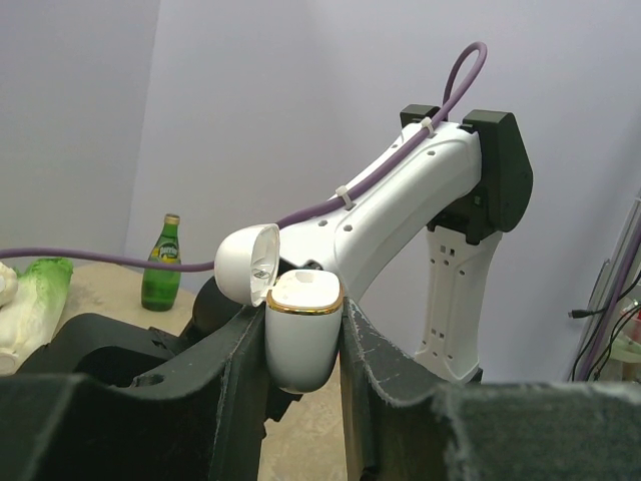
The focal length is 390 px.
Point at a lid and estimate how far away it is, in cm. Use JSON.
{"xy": [247, 256], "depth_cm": 11.1}
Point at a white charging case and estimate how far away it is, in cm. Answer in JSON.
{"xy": [303, 300], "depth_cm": 10.9}
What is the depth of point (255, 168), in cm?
85.3
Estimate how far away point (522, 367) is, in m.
0.752
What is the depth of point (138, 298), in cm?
78.1
